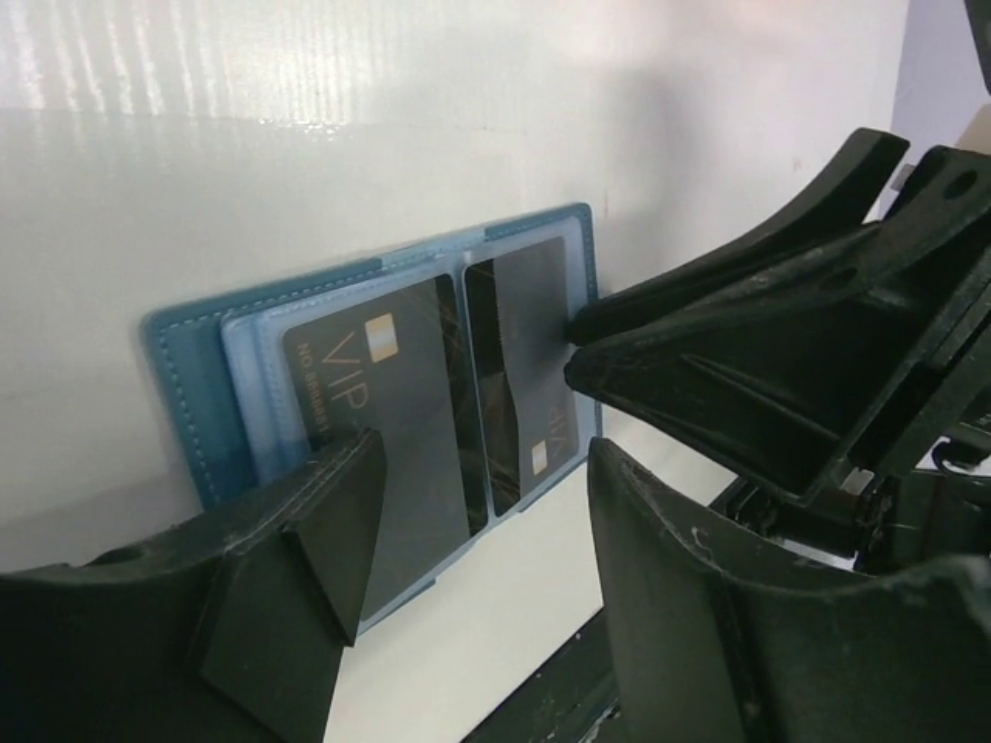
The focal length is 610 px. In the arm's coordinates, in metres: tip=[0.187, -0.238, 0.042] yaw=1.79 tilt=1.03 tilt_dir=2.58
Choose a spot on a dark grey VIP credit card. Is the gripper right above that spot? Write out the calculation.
Dark grey VIP credit card: pixel (377, 364)
Spot straight below the gripper: (406, 419)
Error right in the image ≈ -0.008 m
Error up in the image ≈ 0.017 m
Image right, in the arm's axes = (cos(yaw), sin(yaw)) = (cos(1.79), sin(1.79)) = (-0.217, 0.976)
Image up, in the arm's axes = (-sin(yaw), cos(yaw)) = (-0.976, -0.217)
Move = error right * image right + error up * image up = -0.008 * (-0.217, 0.976) + 0.017 * (-0.976, -0.217) = (-0.015, -0.011) m
Target = tip + move = (0.187, -0.238) + (-0.015, -0.011) = (0.172, -0.249) m
Distance to move = sqrt((-0.015)^2 + (-0.011)^2) = 0.019 m
Lined up (within 0.02 m)? 0.019 < 0.02, so yes
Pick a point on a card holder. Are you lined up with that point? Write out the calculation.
Card holder: pixel (273, 367)
Spot straight below the gripper: (406, 419)
Error right in the image ≈ -0.037 m
Error up in the image ≈ 0.021 m
Image right, in the arm's axes = (cos(yaw), sin(yaw)) = (cos(1.79), sin(1.79)) = (-0.217, 0.976)
Image up, in the arm's axes = (-sin(yaw), cos(yaw)) = (-0.976, -0.217)
Move = error right * image right + error up * image up = -0.037 * (-0.217, 0.976) + 0.021 * (-0.976, -0.217) = (-0.012, -0.041) m
Target = tip + move = (0.187, -0.238) + (-0.012, -0.041) = (0.175, -0.279) m
Distance to move = sqrt((-0.012)^2 + (-0.041)^2) = 0.043 m
Lined up (within 0.02 m)? 0.043 >= 0.02, so no
